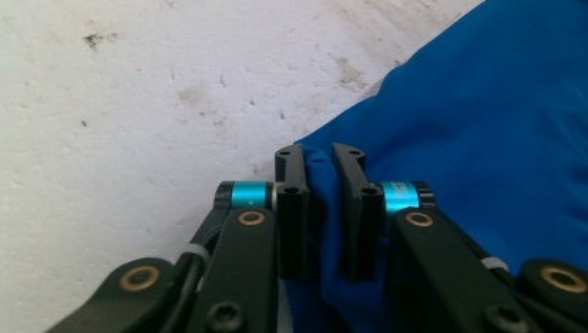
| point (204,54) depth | 14.1 centimeters |
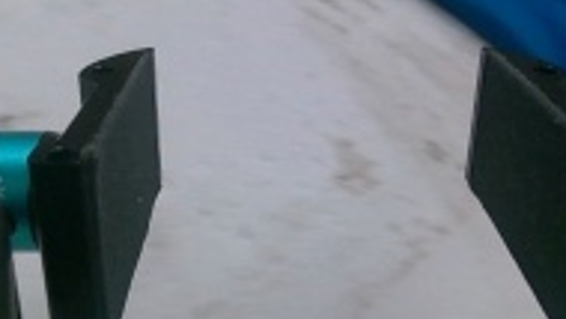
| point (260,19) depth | 25.7 centimeters |
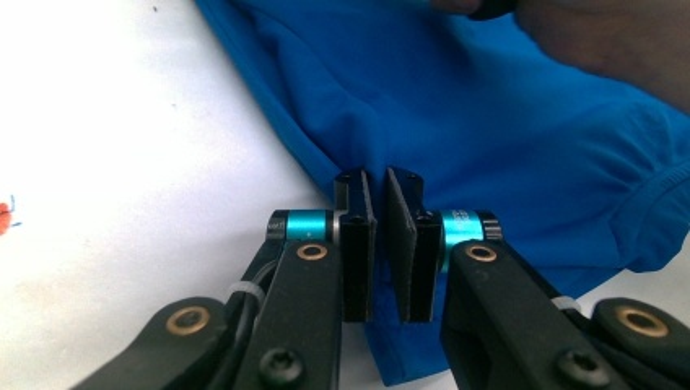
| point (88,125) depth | 10.7 centimeters |
